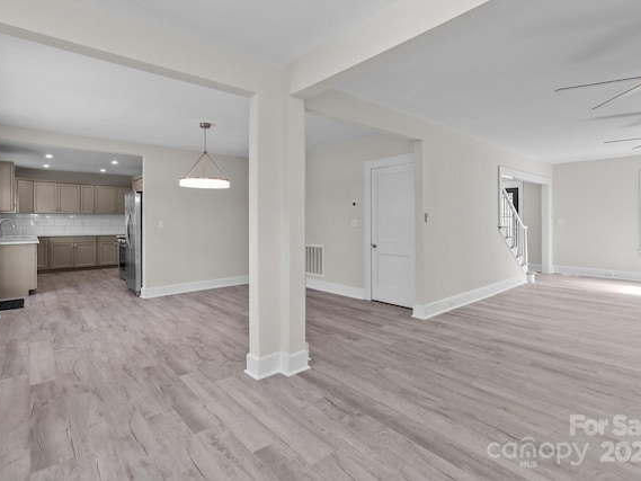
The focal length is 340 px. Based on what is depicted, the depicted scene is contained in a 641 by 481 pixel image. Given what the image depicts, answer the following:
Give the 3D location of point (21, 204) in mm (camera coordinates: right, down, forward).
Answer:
(-6749, -817, 7778)

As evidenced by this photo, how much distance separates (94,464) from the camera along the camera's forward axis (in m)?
1.75

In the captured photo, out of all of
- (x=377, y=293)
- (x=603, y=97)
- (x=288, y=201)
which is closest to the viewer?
(x=288, y=201)

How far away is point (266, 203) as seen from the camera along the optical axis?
2.77 m

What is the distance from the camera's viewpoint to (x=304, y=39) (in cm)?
240

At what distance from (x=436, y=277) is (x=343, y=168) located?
236 cm

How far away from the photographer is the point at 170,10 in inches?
80.7

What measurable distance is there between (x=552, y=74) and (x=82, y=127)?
536cm

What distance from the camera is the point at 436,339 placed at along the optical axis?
3.55 meters

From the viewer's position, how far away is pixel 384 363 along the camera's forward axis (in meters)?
2.98

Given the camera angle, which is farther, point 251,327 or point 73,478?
point 251,327

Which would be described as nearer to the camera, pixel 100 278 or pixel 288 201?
pixel 288 201

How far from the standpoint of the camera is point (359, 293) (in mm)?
5393

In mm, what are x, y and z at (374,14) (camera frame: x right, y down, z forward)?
(336, -1401, 2092)

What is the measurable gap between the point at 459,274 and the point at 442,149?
179 centimetres

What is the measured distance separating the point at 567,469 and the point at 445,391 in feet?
2.80

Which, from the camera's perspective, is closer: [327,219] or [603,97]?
[603,97]

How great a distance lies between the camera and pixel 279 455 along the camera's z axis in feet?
5.93

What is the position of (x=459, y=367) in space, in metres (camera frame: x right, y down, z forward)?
(1.18, 1.08, 2.87)

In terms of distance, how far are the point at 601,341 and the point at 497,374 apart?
5.26ft

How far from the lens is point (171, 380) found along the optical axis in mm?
2695

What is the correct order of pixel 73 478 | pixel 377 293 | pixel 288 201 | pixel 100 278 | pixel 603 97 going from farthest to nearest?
pixel 100 278 > pixel 377 293 > pixel 603 97 > pixel 288 201 > pixel 73 478

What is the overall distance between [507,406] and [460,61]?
2584 mm
